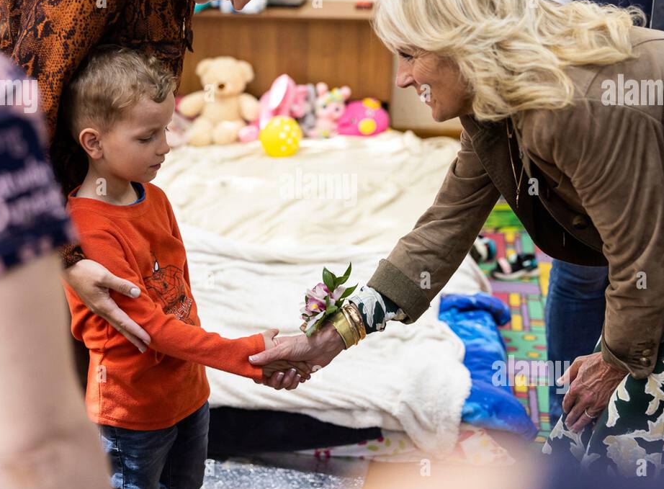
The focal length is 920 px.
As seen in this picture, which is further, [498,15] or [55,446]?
[498,15]

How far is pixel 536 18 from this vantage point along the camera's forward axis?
125cm

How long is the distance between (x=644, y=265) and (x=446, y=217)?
1.32ft

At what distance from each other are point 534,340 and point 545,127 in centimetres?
169

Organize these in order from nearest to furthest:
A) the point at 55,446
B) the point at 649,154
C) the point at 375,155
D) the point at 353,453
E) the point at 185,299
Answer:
the point at 55,446
the point at 649,154
the point at 185,299
the point at 353,453
the point at 375,155

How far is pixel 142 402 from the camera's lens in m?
1.39

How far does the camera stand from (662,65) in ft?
4.05

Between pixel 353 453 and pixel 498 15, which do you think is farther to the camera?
pixel 353 453

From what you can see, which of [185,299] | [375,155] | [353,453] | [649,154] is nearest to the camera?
[649,154]

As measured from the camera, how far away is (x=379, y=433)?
7.15 ft

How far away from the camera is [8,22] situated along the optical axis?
1288 millimetres

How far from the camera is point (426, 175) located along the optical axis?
370 cm

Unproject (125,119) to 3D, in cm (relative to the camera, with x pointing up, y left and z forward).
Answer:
(18, 29, 129)

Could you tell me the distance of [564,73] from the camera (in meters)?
1.21

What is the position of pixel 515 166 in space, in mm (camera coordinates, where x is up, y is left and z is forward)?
(117, -276, 1389)

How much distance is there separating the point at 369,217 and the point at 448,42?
2022 millimetres

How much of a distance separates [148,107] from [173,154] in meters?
2.65

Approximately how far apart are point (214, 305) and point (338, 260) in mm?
470

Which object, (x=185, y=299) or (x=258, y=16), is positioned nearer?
(x=185, y=299)

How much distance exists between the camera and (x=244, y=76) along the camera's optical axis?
4.35m

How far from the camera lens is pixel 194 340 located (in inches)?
53.1

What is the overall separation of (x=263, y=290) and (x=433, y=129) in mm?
2105

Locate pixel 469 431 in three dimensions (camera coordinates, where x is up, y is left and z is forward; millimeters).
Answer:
(-435, -320, 2160)
